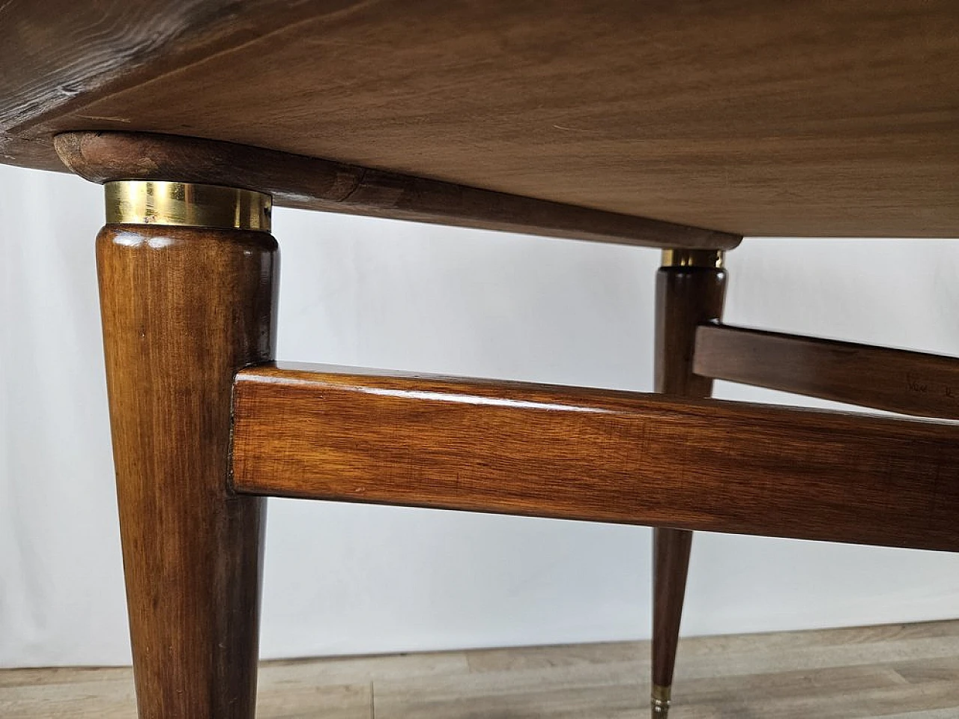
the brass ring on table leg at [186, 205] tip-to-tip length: 6.9 cm
